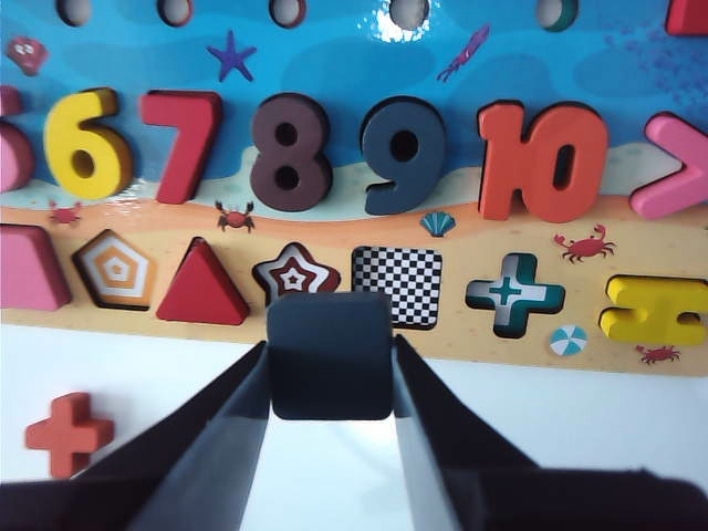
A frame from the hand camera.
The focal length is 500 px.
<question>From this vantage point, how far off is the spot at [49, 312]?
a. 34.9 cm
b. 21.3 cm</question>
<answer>b</answer>
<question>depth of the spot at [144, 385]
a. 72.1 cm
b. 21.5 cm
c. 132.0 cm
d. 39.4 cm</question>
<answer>b</answer>
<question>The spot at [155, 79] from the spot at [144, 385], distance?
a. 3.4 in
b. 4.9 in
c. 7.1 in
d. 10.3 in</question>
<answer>b</answer>
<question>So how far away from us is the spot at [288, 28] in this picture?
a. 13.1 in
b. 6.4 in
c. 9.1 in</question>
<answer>b</answer>
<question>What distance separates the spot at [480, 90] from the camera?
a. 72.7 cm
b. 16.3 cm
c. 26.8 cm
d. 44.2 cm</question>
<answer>b</answer>
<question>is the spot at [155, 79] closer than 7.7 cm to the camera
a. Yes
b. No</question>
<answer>b</answer>
